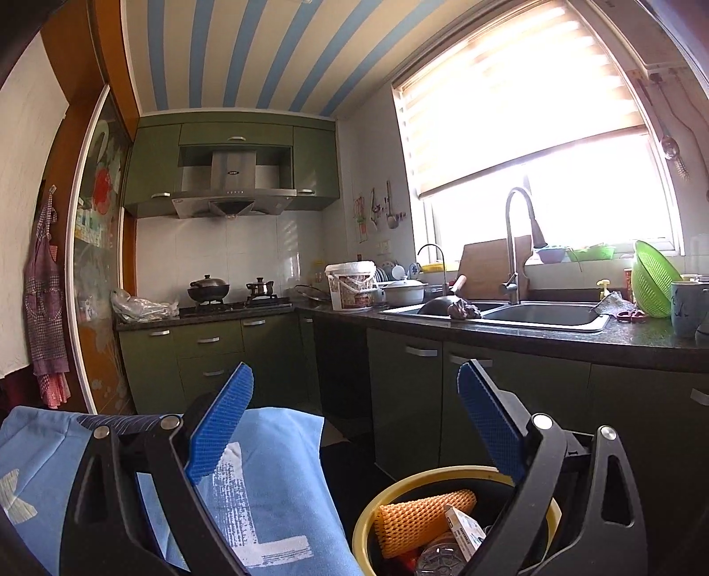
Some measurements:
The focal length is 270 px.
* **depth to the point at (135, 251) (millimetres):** 1707
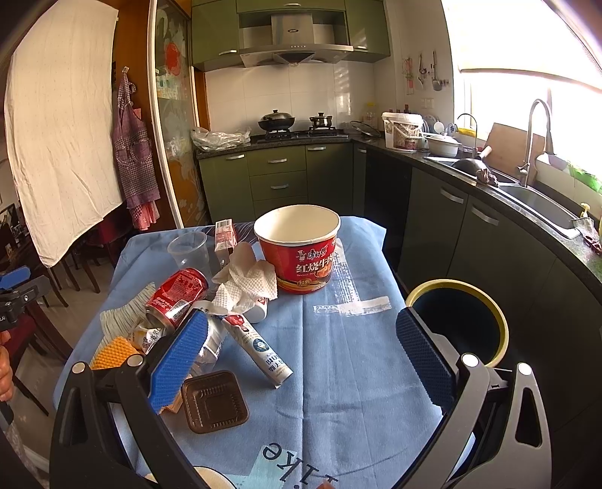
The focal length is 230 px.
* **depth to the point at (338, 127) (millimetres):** 2096
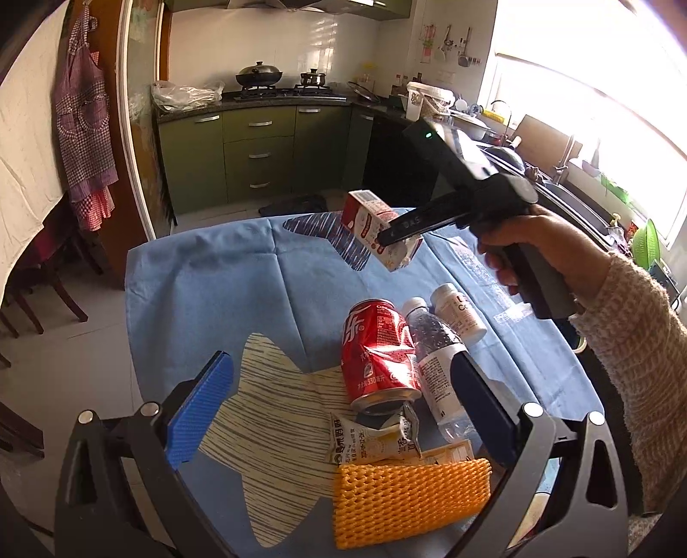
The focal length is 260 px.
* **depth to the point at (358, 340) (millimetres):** 242
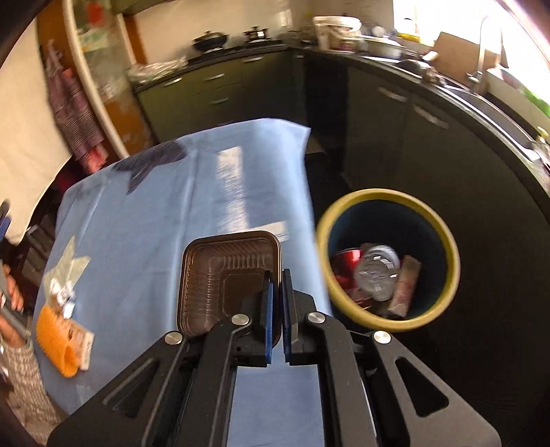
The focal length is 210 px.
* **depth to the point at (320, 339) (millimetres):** 69
